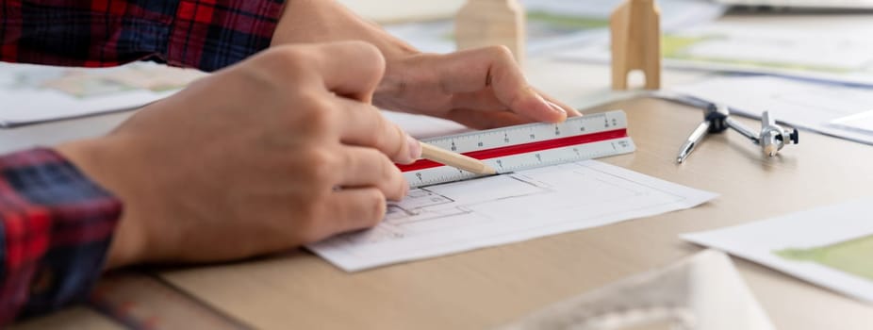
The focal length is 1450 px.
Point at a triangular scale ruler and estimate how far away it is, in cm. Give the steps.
Location: (528, 146)
Edge pixels: (398, 167), (626, 129)
Apparent span = sqrt((626 - 398)^2 + (167 - 129)^2) = 231 px
True span ≈ 10.1 cm
Depth = focal length * true span / apparent span = 1450 * 10.1 / 231 = 63.4 cm
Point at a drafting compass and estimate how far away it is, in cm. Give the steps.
Location: (725, 122)
Edge pixels: (691, 132), (798, 134)
Apparent span = sqrt((798 - 691)^2 + (134 - 132)^2) = 107 px
True span ≈ 4.7 cm
Depth = focal length * true span / apparent span = 1450 * 4.7 / 107 = 63.7 cm
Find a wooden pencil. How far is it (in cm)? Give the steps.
Location: (455, 159)
Edge pixels: (421, 149), (496, 173)
Apparent span = sqrt((496 - 421)^2 + (173 - 149)^2) = 79 px
True span ≈ 3.1 cm
Depth = focal length * true span / apparent span = 1450 * 3.1 / 79 = 56.9 cm
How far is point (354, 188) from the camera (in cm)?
53.6
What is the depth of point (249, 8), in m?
0.678
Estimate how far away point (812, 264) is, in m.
0.500
